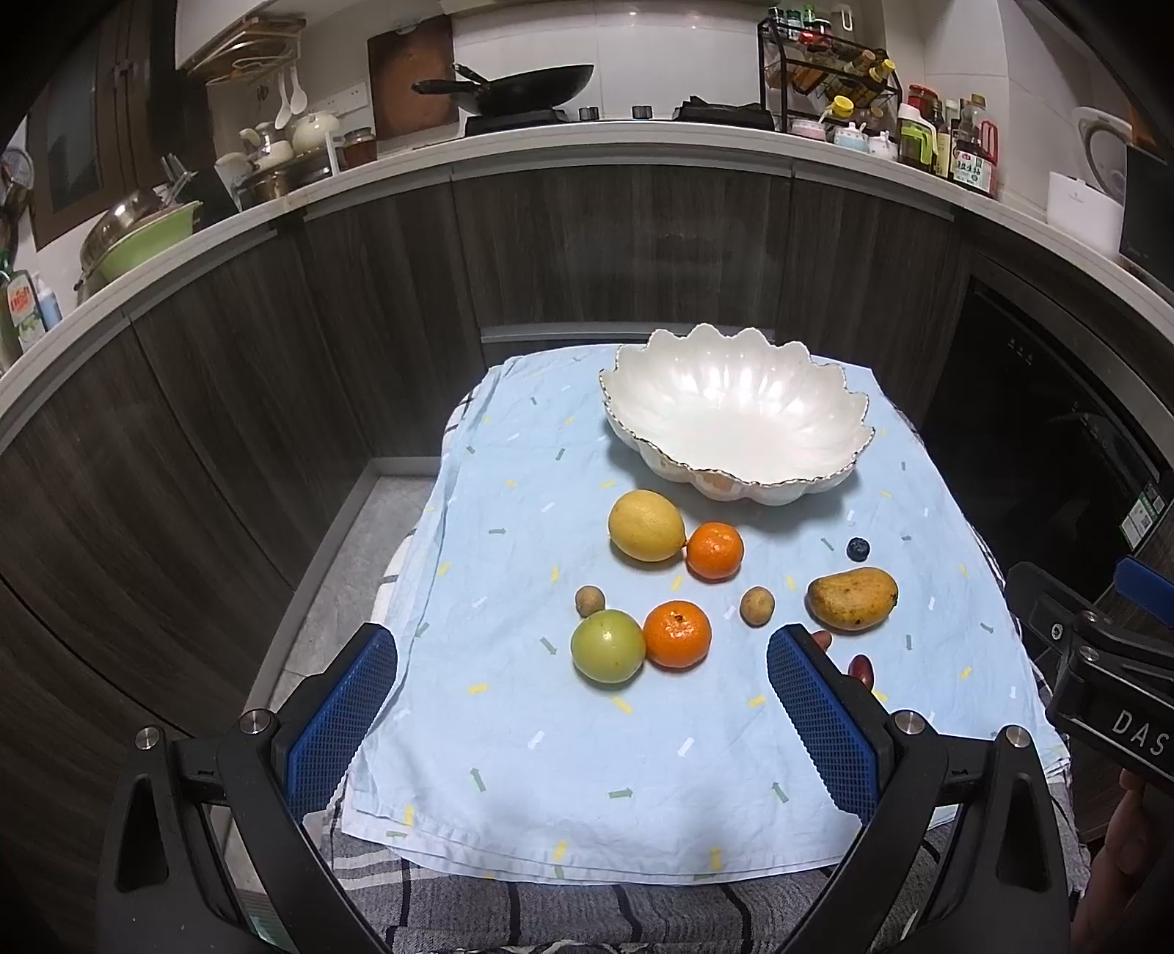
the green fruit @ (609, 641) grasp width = 46 mm.
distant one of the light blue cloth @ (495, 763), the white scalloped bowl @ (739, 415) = The white scalloped bowl.
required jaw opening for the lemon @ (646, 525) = 60 mm.
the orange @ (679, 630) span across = 45 mm.
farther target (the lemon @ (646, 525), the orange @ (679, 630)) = The lemon.
